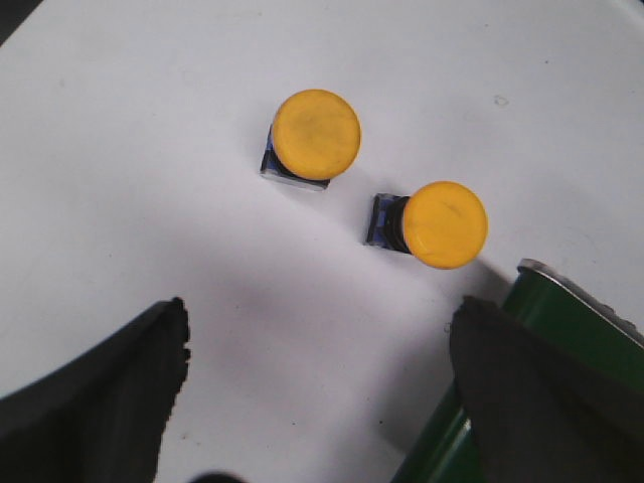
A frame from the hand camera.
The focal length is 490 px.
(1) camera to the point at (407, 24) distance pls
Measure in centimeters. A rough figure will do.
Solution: 30 cm
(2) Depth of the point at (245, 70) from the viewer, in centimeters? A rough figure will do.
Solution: 28 cm
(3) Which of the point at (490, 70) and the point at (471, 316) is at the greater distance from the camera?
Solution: the point at (490, 70)
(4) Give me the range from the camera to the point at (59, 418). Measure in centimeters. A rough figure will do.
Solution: 7 cm
